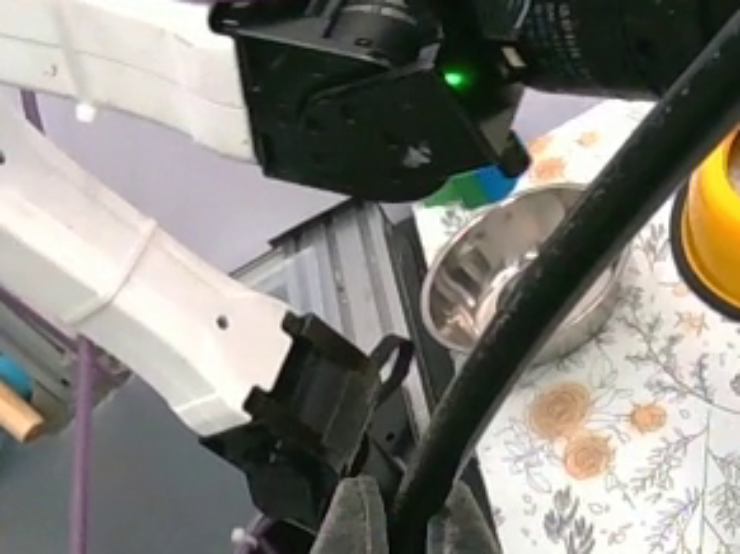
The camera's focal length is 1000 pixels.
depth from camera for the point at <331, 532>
That's 4.5 in.
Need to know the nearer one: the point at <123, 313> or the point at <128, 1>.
It's the point at <128, 1>.
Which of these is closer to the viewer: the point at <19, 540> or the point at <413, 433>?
Closer: the point at <413, 433>
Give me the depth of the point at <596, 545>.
It's about 19.7 in away.
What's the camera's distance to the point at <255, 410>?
Close to 18.5 in.
